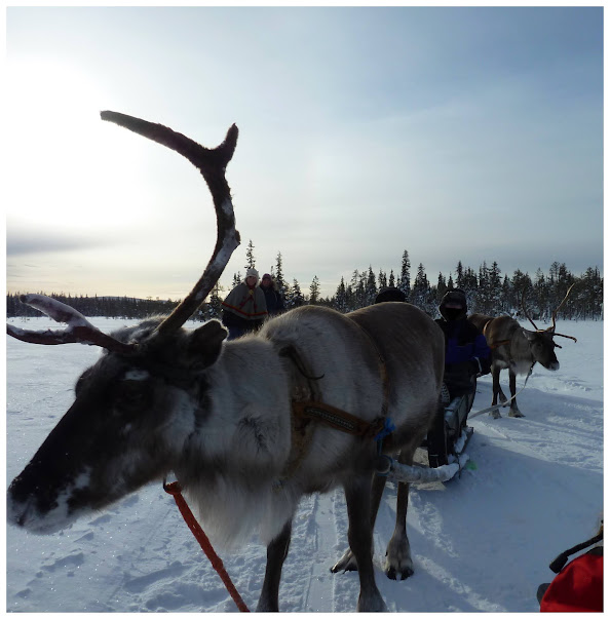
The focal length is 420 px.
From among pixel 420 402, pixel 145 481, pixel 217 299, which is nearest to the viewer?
pixel 145 481

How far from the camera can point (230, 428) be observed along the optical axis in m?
2.02

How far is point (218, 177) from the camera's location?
85.0 inches

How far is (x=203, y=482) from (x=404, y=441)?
1.77 metres

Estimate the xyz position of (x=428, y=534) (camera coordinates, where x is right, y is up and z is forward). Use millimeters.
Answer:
(1123, -2041, 3777)

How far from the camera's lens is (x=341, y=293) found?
2702 inches

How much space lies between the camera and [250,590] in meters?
2.93

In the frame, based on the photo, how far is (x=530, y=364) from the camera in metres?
9.20

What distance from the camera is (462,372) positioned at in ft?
17.5

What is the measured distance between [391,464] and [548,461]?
4.09 meters

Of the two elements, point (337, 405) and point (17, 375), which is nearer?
point (337, 405)

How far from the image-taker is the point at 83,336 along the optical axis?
181 cm

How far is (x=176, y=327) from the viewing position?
2045mm

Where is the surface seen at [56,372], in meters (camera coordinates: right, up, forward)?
(-6.10, -1.54, 10.24)

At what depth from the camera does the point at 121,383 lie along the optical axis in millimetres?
1864

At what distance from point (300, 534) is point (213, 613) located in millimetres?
1446

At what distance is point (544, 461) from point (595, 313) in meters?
72.2

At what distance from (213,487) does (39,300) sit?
46.8 inches

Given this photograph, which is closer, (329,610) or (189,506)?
(189,506)

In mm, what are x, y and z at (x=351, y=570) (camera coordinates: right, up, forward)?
(359, -2007, 3203)

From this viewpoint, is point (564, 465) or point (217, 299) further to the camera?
point (217, 299)

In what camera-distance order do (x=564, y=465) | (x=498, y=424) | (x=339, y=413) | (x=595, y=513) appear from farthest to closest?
1. (x=498, y=424)
2. (x=564, y=465)
3. (x=595, y=513)
4. (x=339, y=413)

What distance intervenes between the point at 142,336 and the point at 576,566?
192cm
